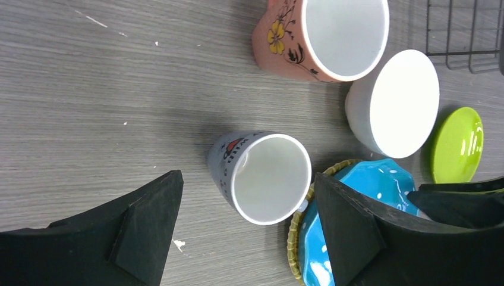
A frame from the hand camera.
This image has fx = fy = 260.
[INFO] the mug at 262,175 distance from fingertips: 8.9 cm
